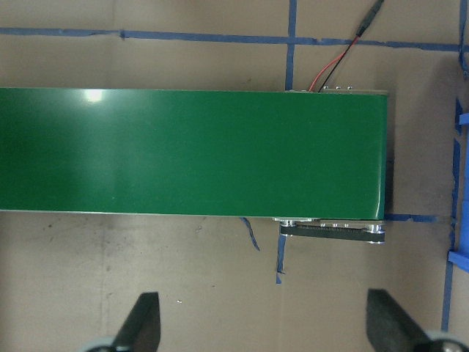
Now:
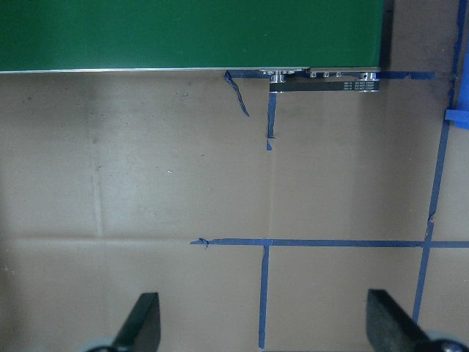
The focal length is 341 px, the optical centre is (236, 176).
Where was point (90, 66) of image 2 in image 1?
[114, 210]
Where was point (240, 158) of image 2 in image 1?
[250, 291]
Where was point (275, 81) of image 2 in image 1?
[286, 224]
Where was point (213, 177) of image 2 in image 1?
[222, 308]
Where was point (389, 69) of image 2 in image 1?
[392, 212]
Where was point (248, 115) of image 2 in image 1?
[258, 250]
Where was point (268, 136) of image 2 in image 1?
[278, 270]
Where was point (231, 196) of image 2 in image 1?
[239, 329]
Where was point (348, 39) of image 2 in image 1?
[354, 196]
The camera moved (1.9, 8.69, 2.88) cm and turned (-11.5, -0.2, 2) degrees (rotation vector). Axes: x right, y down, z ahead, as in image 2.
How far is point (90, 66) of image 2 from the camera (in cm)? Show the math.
Same point in image 1: (114, 210)
Lens distortion: small
Corrected for the turn = (114, 210) rotated by (11.5, 0.2, -2) degrees = (116, 146)
Parallax in y = 146 - 66 = 80 px
Pixels from centre = 146 - 176 = -30 px
Depth = (focal length * move down - pixels from centre * move ahead) / parallax = (341 * 8.69 - (-30) * 2.88) / 80 = (2963.29 - (-86.4)) / 80 = 3049.69 / 80 = 38.1 cm
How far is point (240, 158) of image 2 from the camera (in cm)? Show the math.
Same point in image 1: (250, 291)
Lens distortion: small
Corrected for the turn = (250, 291) rotated by (11.5, 0.2, -2) degrees = (253, 218)
Parallax in y = 218 - 158 = 60 px
Pixels from centre = 218 - 176 = 42 px
Depth = (focal length * move down - pixels from centre * move ahead) / parallax = (341 * 8.69 - 42 * 2.88) / 60 = (2963.29 - 120.96) / 60 = 2842.33 / 60 = 47.4 cm
